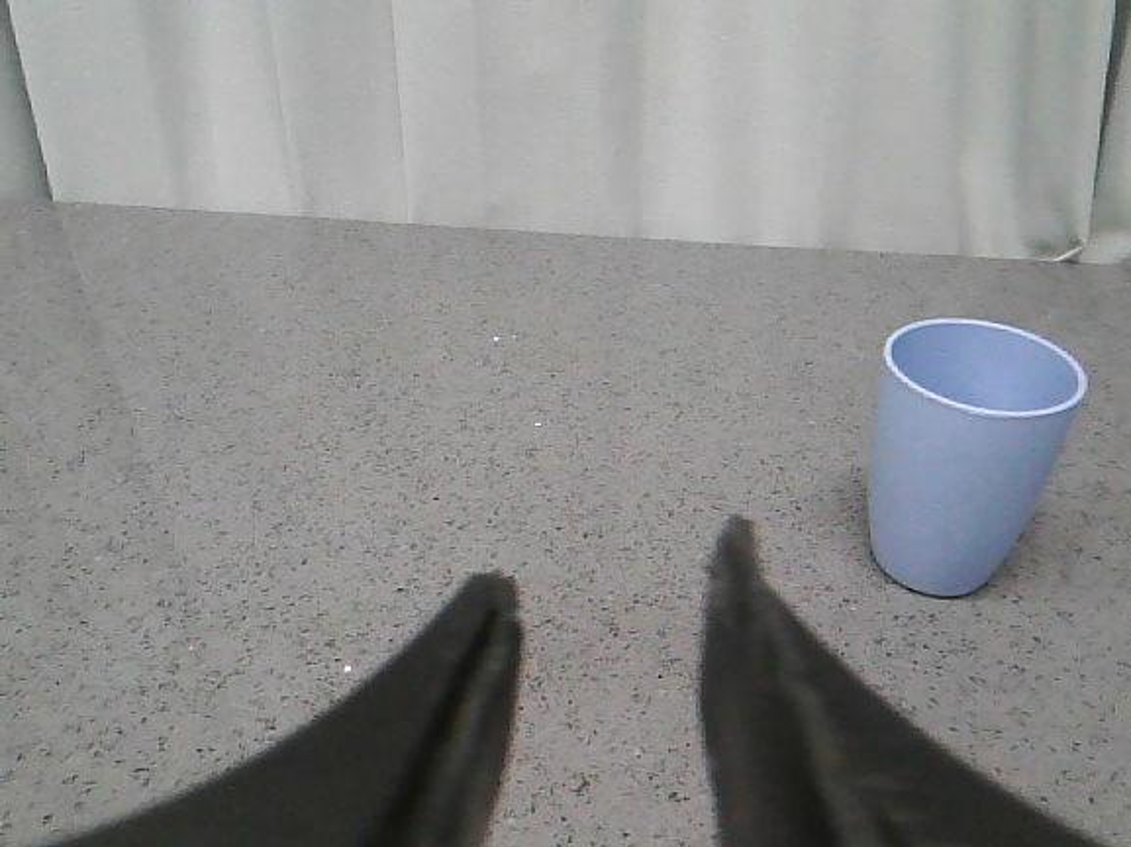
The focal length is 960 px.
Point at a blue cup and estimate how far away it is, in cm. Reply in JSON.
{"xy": [965, 495], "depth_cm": 38.6}
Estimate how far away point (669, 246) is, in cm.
75.9
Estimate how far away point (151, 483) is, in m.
0.48
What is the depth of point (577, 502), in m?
0.48
